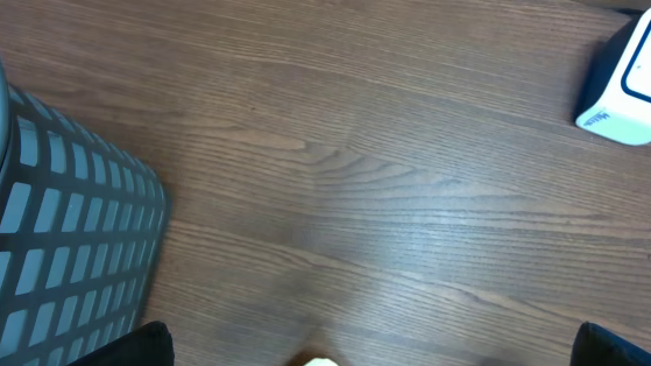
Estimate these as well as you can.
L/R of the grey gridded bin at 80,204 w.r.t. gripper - left
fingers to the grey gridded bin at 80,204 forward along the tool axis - 15.1 cm
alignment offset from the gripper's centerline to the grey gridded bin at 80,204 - left by 18.7 cm, down by 3.2 cm
